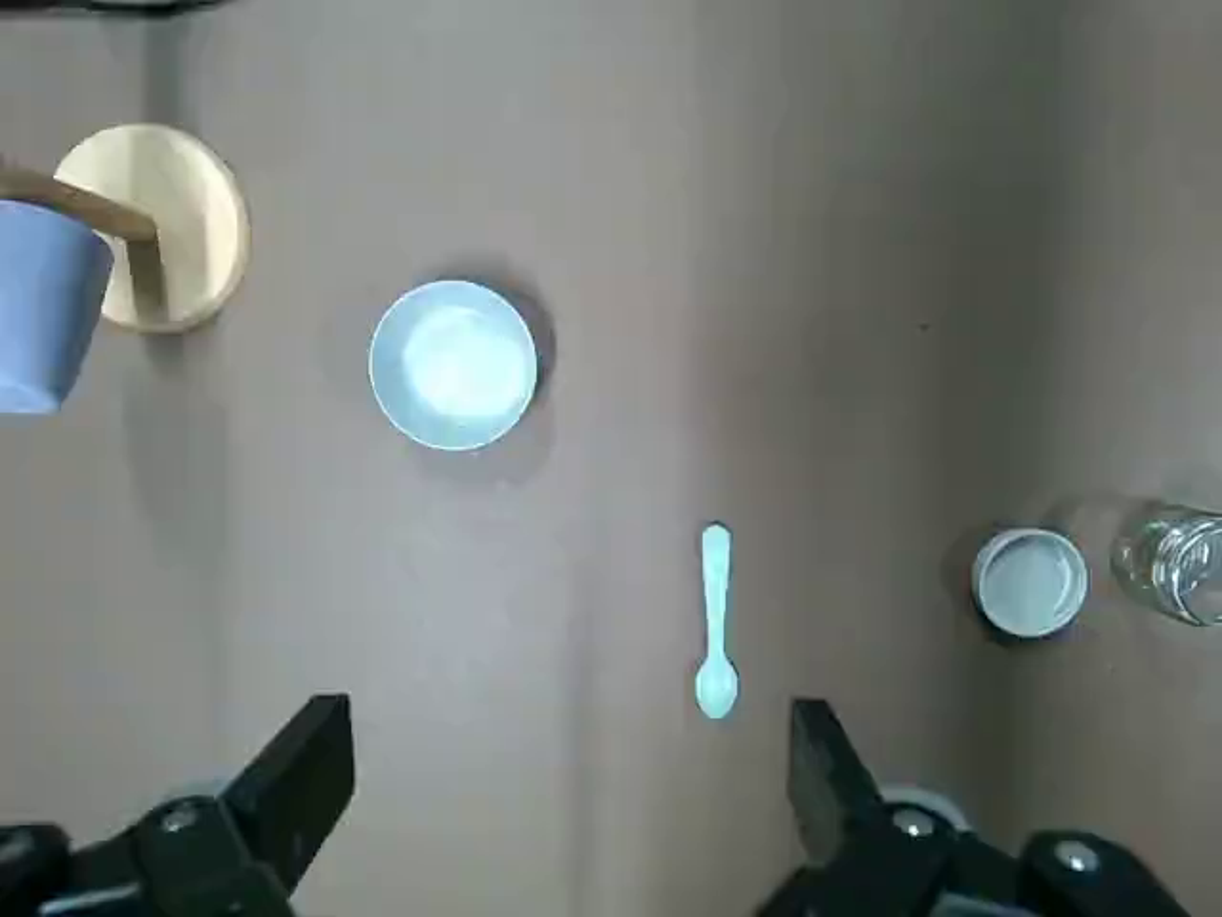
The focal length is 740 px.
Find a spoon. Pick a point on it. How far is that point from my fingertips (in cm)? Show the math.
Where the fingertips would meet: at (575, 709), depth ≈ 15.6 cm
Spoon: at (713, 621), depth ≈ 59.4 cm
Forward = object depth − fingertip depth = 59.4 − 15.6 = 43.8 cm
Right of the fingertips ≈ 8.7 cm
Down from the fingertips ≈ 7.2 cm
Straight-line distance = √(forward² + right² + down²) = √(43.8² + 8.7² + 7.2²) = 45.2 cm
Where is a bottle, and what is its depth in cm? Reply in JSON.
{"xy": [1173, 562], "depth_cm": 52.9}
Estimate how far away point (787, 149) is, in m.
0.55
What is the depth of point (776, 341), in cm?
56.9
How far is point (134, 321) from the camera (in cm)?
56.0
